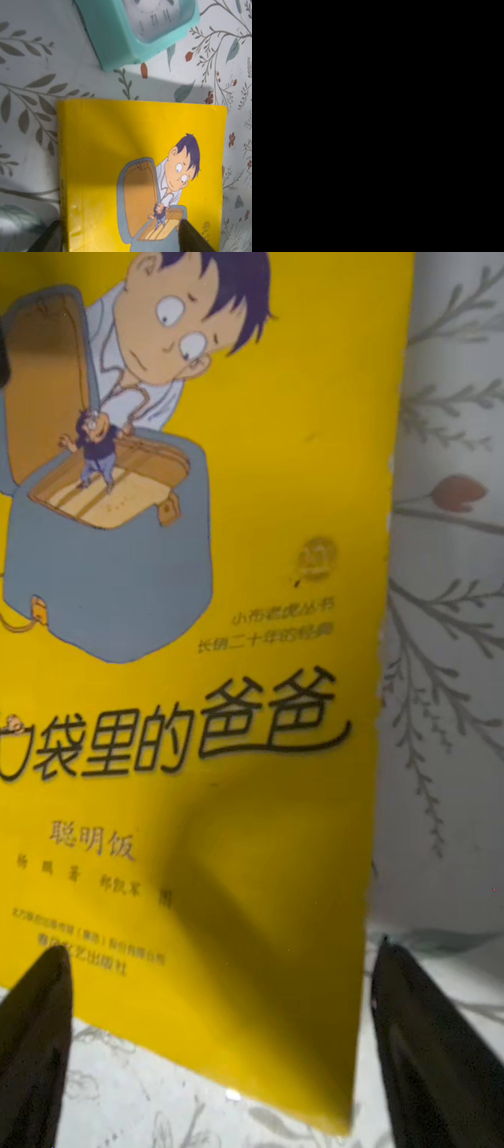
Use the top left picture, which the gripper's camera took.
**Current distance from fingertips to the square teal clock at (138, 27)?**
4.0 inches.

